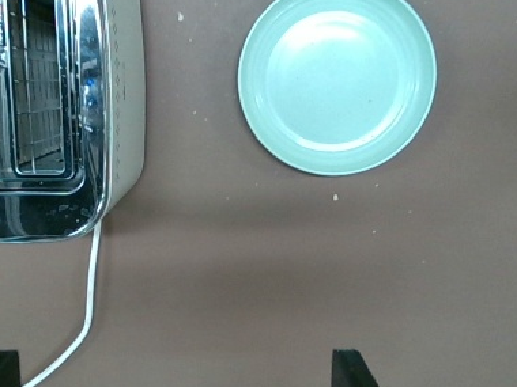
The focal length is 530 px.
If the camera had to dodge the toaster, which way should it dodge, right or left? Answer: Right
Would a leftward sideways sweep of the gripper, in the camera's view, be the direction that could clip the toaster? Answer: Yes
